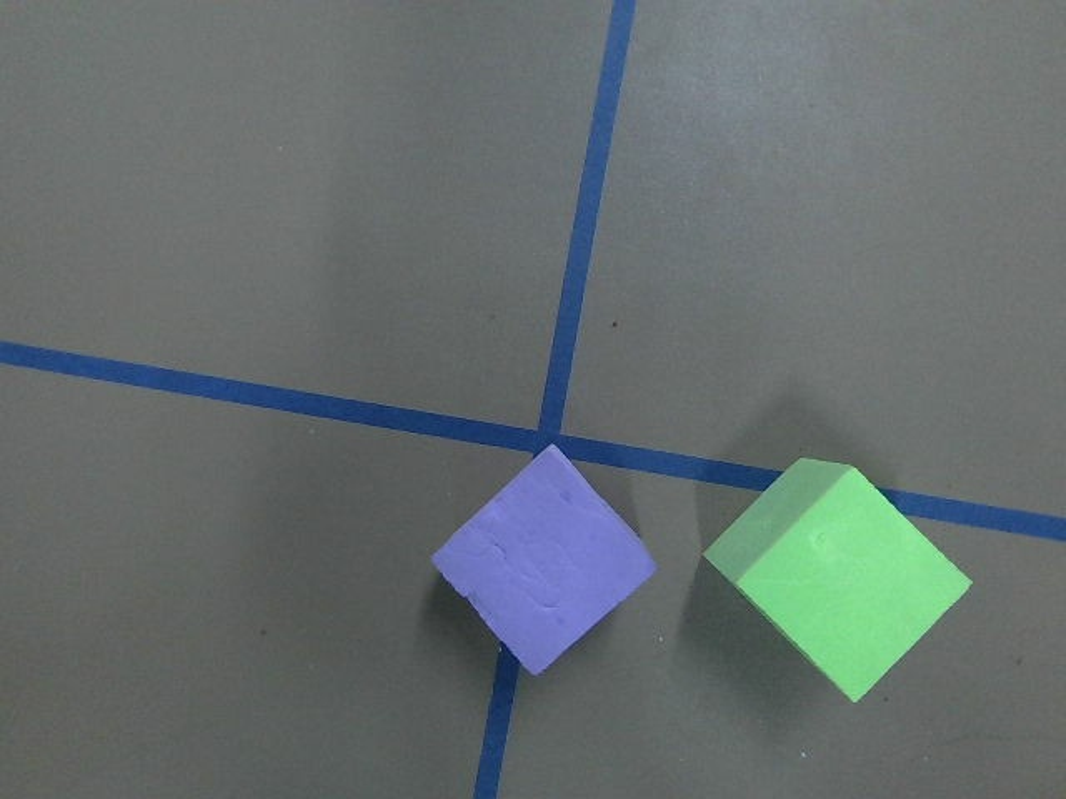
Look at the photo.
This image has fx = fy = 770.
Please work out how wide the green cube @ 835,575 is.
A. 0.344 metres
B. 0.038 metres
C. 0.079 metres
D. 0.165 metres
C
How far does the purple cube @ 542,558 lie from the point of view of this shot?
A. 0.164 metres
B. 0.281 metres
B
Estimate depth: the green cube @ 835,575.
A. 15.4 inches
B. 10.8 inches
B
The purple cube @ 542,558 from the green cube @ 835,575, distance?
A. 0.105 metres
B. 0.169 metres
A
